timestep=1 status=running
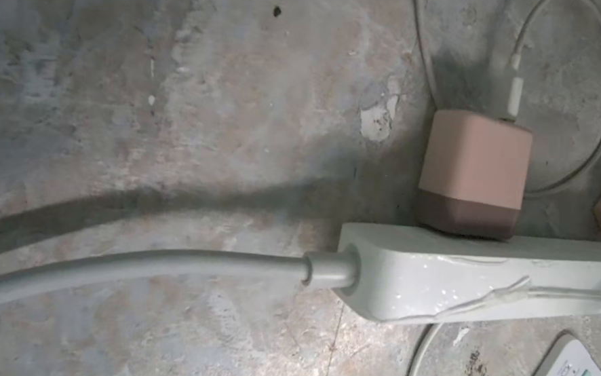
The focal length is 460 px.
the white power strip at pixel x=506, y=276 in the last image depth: 167 millimetres
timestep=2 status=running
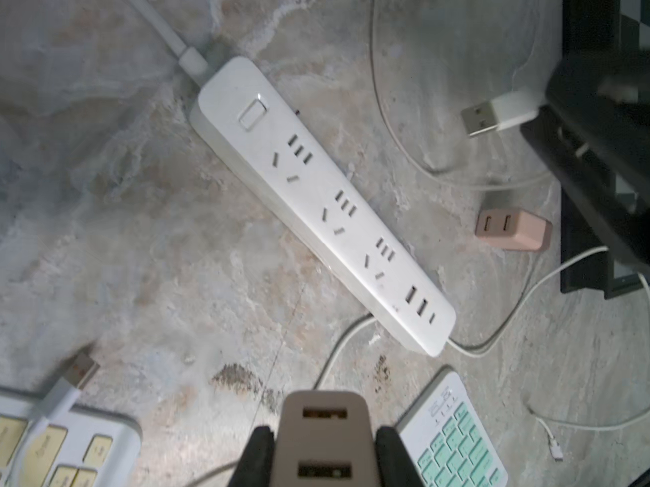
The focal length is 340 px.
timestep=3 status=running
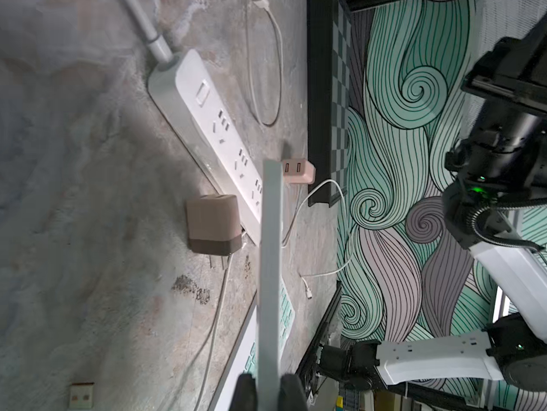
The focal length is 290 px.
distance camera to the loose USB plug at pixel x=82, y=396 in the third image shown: 159 millimetres
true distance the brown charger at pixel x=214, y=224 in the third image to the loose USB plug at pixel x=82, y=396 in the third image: 131 millimetres
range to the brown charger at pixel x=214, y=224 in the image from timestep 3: 230 millimetres
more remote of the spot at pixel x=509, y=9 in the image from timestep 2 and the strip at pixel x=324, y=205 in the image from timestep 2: the spot at pixel x=509, y=9 in the image from timestep 2
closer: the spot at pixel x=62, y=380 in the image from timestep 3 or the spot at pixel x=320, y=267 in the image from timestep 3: the spot at pixel x=62, y=380 in the image from timestep 3
